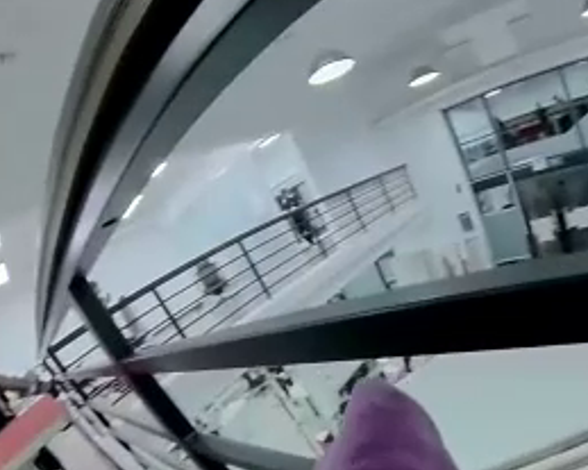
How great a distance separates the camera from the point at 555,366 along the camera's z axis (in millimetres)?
1400

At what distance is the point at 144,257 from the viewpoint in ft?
27.614

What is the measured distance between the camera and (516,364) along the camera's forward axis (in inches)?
61.90

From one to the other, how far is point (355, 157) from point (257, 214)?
215.1cm

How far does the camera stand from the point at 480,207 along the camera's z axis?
7030 millimetres

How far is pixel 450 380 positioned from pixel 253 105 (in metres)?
4.416

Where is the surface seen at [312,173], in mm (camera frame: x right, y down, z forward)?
(286, -1008, 5847)

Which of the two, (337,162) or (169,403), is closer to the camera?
(169,403)

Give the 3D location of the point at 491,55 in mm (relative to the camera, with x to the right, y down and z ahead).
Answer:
(2737, -2861, 4658)

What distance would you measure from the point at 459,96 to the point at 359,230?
3.509m

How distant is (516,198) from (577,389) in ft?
20.773

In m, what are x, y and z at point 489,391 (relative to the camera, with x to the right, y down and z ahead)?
(1.205, 0.908, 1.720)

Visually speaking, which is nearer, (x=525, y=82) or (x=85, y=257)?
(x=85, y=257)

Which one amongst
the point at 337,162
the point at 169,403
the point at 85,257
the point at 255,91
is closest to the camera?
the point at 85,257

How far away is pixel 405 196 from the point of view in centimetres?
755.0

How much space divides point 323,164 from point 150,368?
582.4cm

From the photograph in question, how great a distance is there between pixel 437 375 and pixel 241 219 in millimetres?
5524

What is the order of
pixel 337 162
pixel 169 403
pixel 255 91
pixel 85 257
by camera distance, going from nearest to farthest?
pixel 85 257, pixel 169 403, pixel 255 91, pixel 337 162

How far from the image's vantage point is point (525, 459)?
1.572 m

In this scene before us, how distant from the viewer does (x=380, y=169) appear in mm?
7328

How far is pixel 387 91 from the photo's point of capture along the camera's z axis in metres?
7.303

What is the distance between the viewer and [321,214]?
5813mm

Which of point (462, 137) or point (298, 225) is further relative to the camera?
point (462, 137)
